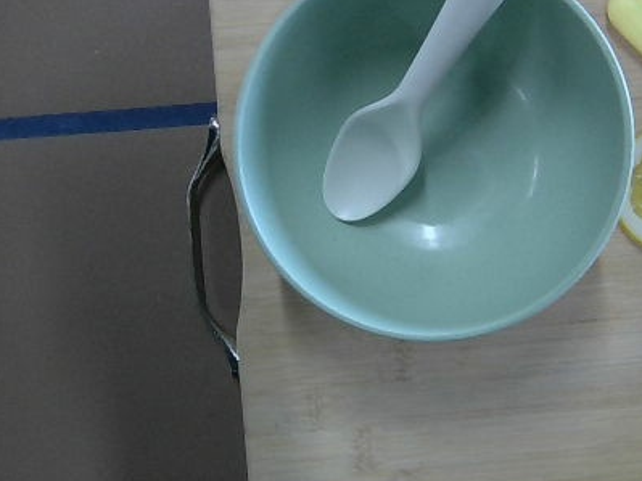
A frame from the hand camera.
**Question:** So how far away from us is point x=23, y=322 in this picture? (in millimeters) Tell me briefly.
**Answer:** From the lens, point x=23, y=322 is about 358 millimeters away.

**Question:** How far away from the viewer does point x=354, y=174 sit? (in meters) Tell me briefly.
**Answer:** The range from the camera to point x=354, y=174 is 0.295 meters.

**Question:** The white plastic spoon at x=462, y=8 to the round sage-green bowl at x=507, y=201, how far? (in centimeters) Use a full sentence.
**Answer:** From the white plastic spoon at x=462, y=8 to the round sage-green bowl at x=507, y=201 it is 8.0 centimeters.

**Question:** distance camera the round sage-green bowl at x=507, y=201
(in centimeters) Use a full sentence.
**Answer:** Along the camera's viewing axis, the round sage-green bowl at x=507, y=201 is 28.9 centimeters out.

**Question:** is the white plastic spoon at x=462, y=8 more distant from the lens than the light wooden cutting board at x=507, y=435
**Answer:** Nope

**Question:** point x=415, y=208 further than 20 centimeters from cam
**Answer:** Yep

